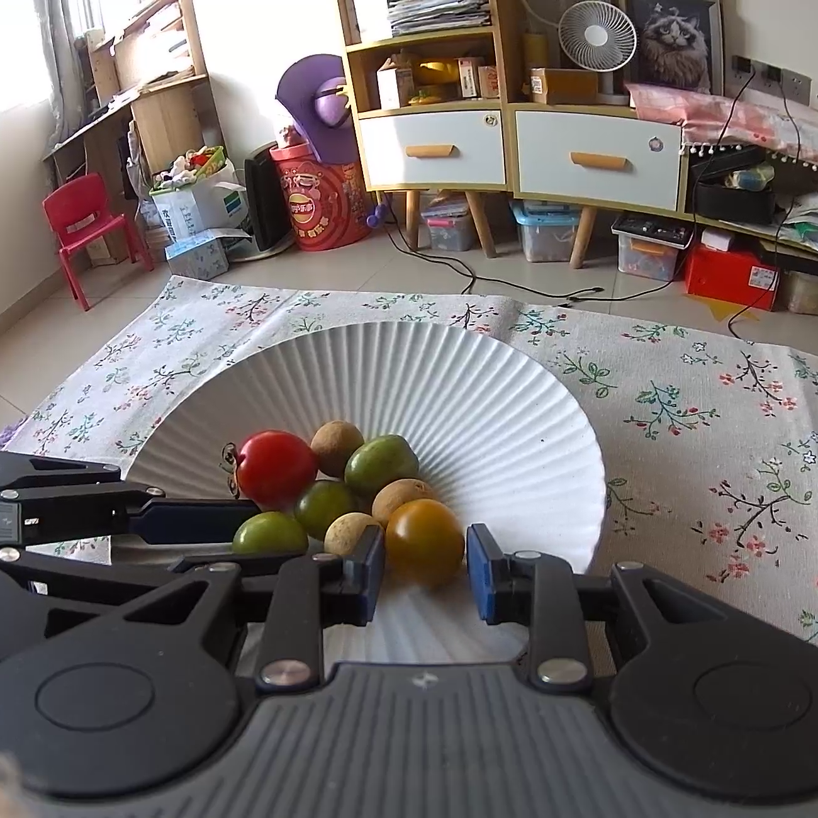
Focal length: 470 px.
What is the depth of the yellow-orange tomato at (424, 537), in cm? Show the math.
Real size ≈ 3.0 cm
Endpoints: (424, 499), (424, 584)
Size in pixels = 584 − 499 = 85 px
Distance from the camera = focal length × real size / size in pixels = 470 × 3.0 / 85 = 16.6 cm
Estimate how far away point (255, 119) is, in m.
1.341
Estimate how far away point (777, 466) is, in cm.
19.4
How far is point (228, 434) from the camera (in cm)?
22.9
